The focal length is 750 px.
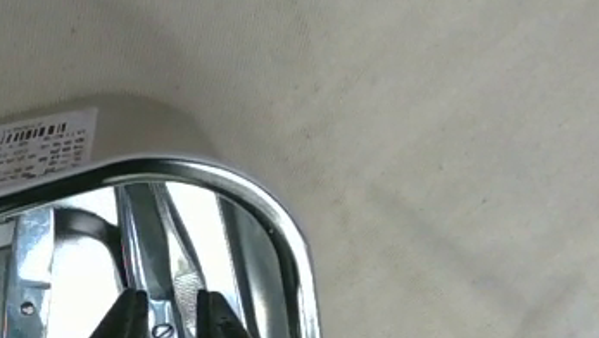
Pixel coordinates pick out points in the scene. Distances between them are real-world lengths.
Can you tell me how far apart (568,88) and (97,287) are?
4.80 inches

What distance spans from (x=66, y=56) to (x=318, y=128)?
5.9cm

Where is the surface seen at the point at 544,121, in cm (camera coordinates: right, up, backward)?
(5.8, 1.1, -19.4)

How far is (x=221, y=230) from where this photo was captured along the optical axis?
0.170m

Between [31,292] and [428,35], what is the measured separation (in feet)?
0.351

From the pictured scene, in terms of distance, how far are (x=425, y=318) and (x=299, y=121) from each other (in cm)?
7.5

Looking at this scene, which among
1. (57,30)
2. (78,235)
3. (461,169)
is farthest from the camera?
(461,169)

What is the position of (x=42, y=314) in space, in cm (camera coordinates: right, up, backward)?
(-6.1, -3.5, -17.0)

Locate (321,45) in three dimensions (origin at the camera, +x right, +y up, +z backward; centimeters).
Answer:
(0.4, 2.6, -16.5)

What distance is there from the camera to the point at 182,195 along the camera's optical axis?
0.164 meters

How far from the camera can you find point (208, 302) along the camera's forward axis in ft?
0.439

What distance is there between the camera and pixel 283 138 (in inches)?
6.77

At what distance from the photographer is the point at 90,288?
6.77 inches

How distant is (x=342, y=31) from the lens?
0.165m

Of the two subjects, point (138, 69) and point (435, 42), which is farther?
point (435, 42)

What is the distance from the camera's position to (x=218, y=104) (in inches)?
6.40

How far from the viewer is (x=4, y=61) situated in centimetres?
14.3

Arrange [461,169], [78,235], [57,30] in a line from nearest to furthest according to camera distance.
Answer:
[57,30] → [78,235] → [461,169]

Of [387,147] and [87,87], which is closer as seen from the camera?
[87,87]

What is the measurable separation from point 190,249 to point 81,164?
5.7 centimetres

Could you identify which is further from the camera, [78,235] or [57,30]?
[78,235]

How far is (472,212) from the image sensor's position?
200mm
